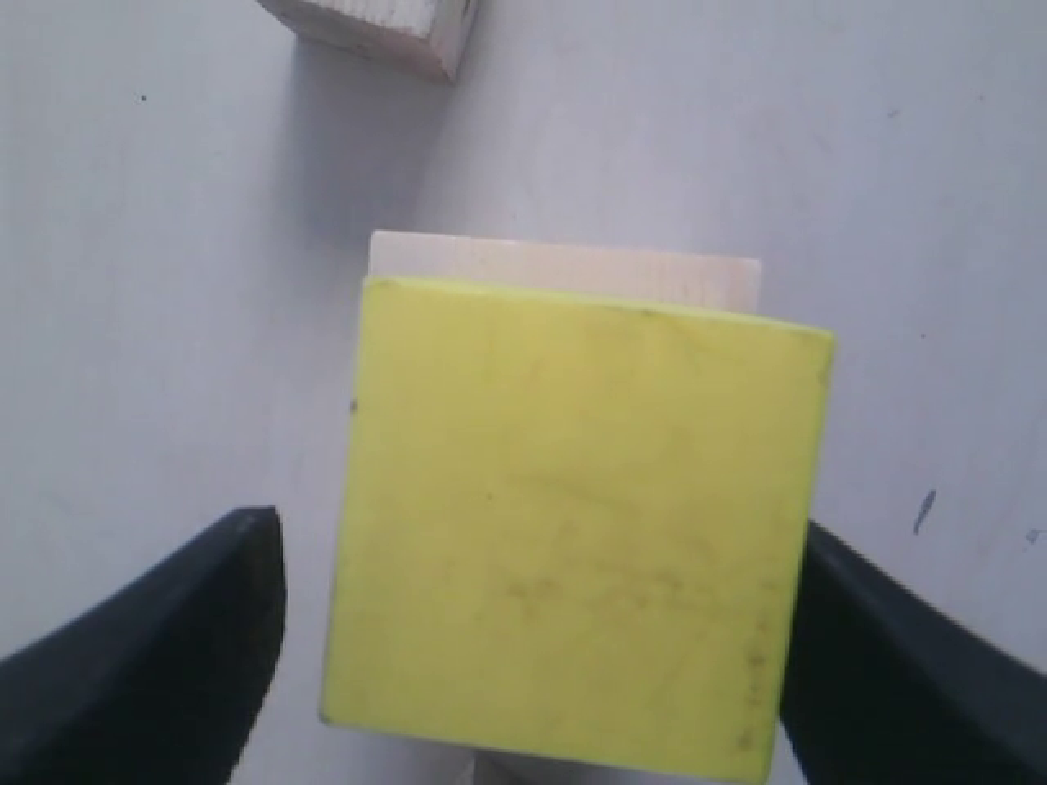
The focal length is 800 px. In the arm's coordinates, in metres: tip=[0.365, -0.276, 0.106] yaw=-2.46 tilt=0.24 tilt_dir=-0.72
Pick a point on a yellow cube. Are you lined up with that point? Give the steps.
Yellow cube: at (573, 524)
Going straight down, the gripper lands at: (531, 570)
Gap right in the picture ≈ 0.006 m
Gap up in the picture ≈ 0.012 m
Picture right, in the arm's axes = (cos(yaw), sin(yaw)) = (cos(-2.46), sin(-2.46)) = (-0.777, -0.630)
Picture up, in the arm's axes = (-sin(yaw), cos(yaw)) = (0.630, -0.777)
Move = gap right × picture right + gap up × picture up = 0.006 × (-0.777, -0.630) + 0.012 × (0.630, -0.777) = (0.003, -0.013) m
Target = tip + move = (0.365, -0.276) + (0.003, -0.013) = (0.368, -0.289) m
Distance to move = √(0.003² + (-0.013)²) = 0.013 m
Lined up (within 0.02 m)? 0.013 < 0.02, so yes
